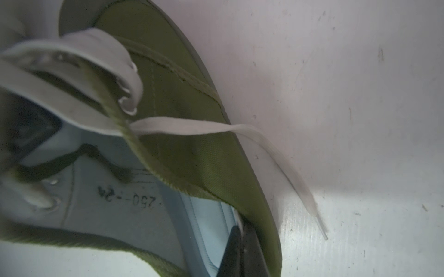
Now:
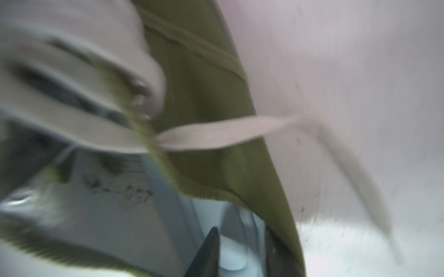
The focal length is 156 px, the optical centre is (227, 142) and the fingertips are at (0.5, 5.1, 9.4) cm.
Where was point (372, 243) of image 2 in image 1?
[312, 234]
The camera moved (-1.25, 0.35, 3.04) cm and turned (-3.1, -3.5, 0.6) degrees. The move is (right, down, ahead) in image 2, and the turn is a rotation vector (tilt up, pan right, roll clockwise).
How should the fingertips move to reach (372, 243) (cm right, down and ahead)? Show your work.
In image 1: (312, 234)
Lens distortion: small
Corrected for the turn = (312, 234) rotated by (3.1, 3.5, -0.6) degrees = (323, 225)
Parallax in x = 323 - 372 = -49 px
Pixels from centre = 323 - 227 = 96 px
Depth = (focal length · move right - pixels from centre · move ahead) / parallax = (156 · (-1.25) - 96 · 3.04) / (-49) = (-195 - 291.84) / (-49) = -486.84 / (-49) = 9.9 cm
Right of the camera ≈ 9.3 cm
Down from the camera ≈ 6.0 cm
From the fingertips = (right, down, depth) - fingertips = (9.3, 6.0, 9.9) - (0.5, 5.1, 9.4) = (8.8, 0.9, 0.5) cm
Would closing now pinch that exact spot? no
